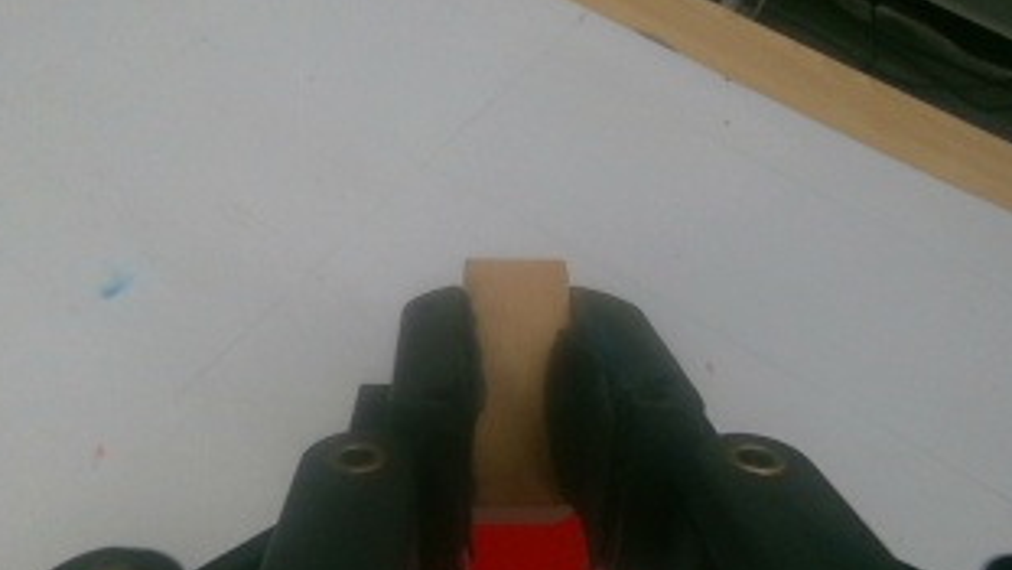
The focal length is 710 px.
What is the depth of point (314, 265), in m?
0.252
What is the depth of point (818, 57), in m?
0.405
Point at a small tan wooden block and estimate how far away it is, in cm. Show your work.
Location: (515, 366)
Edges: (517, 262), (517, 519)
Size in pixels = 519 − 262 = 257 px
Real size ≈ 3.6 cm
Distance = focal length × real size / size in pixels = 710 × 3.6 / 257 = 9.9 cm
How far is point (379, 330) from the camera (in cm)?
24.1
